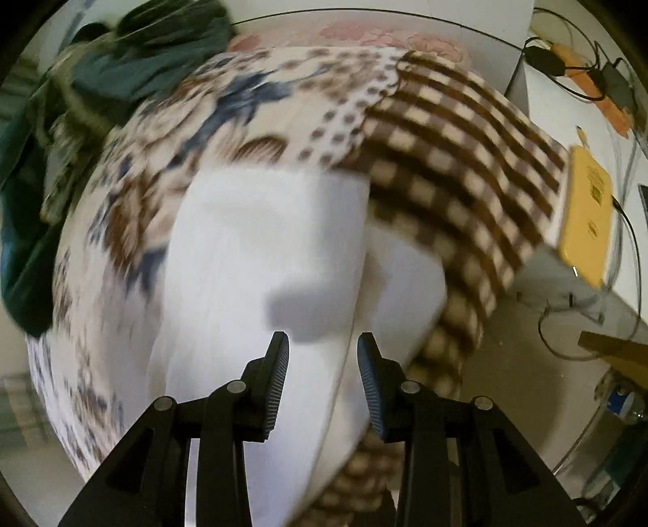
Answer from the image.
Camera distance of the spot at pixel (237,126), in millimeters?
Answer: 207 millimeters
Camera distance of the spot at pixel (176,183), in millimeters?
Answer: 217 millimeters
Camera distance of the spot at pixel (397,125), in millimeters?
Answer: 164 millimeters
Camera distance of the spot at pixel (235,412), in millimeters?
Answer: 66 millimeters
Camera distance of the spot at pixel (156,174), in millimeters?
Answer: 232 millimeters
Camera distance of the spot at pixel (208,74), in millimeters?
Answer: 259 millimeters
